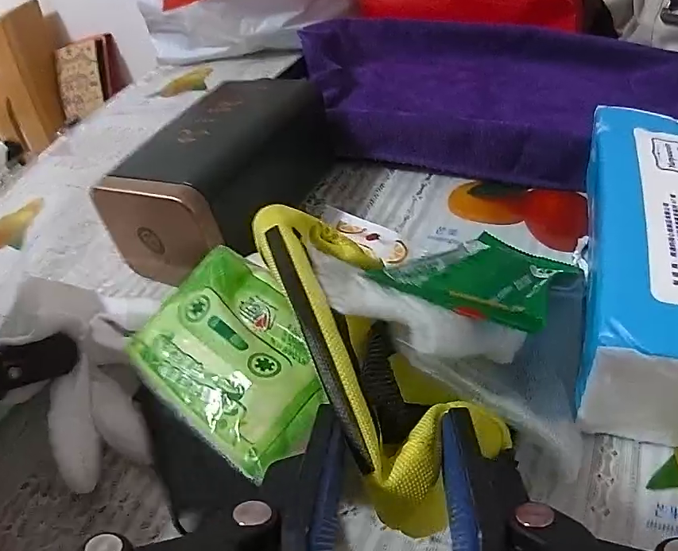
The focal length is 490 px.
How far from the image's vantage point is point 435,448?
0.11 metres

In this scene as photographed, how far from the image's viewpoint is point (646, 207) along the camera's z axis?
0.512 feet

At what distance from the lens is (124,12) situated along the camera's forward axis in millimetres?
725

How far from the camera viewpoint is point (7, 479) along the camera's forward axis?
0.581 ft

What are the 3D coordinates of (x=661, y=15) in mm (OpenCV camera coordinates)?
(279, -240, 321)

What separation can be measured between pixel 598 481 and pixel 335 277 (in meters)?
0.12

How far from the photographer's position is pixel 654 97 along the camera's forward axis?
1.038 feet

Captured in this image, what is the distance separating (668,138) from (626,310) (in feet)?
0.38

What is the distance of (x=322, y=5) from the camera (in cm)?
47.1

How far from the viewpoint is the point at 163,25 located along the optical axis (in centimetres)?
50.2

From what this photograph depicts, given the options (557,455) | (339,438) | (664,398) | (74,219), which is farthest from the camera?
(74,219)

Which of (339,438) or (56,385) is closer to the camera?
(339,438)

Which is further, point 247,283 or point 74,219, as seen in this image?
point 74,219

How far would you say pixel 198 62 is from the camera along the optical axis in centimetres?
53.5

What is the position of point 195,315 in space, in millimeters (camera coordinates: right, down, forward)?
(-47, 13, 154)

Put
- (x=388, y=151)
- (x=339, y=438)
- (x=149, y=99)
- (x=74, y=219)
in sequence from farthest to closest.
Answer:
(x=149, y=99)
(x=74, y=219)
(x=388, y=151)
(x=339, y=438)

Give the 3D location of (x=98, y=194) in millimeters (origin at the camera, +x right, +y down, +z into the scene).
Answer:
(-126, -42, 230)

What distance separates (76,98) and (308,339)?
957 mm

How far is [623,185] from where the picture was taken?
168 millimetres

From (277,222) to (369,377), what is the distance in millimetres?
57

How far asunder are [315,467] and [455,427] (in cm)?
3.3

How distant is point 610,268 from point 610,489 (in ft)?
0.26
